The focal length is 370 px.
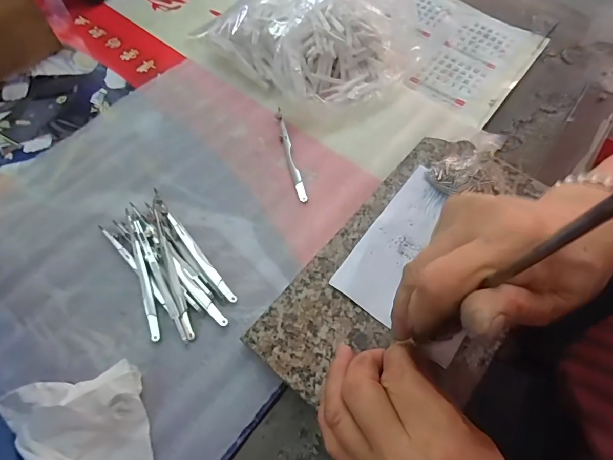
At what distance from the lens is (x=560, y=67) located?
1.315 feet

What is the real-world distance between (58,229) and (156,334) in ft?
0.43

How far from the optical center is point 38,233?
303 millimetres

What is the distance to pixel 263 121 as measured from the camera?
35.9 cm

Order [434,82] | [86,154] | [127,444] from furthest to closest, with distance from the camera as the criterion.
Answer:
1. [434,82]
2. [86,154]
3. [127,444]

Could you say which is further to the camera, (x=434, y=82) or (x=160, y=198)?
(x=434, y=82)

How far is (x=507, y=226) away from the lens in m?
0.16

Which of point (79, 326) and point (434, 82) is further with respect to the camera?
point (434, 82)

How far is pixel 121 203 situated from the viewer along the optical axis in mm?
312

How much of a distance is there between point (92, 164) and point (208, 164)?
0.336 feet

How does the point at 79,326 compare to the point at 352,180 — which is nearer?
the point at 79,326

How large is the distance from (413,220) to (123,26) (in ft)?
1.29

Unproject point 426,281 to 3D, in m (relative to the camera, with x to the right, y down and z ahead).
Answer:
(0.053, 0.023, 0.161)

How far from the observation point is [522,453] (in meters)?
0.34

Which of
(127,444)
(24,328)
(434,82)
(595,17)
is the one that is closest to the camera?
(127,444)

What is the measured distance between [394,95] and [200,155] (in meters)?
0.20

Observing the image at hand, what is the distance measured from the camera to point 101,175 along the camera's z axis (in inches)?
12.82

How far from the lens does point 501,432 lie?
13.70 inches

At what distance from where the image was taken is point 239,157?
343 millimetres

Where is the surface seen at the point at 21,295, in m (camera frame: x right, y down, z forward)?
(-0.218, 0.051, 0.282)

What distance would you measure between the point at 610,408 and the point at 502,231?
0.29 metres

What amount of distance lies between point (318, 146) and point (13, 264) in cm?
27.1

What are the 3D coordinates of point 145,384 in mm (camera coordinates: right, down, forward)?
(-111, 107, 254)
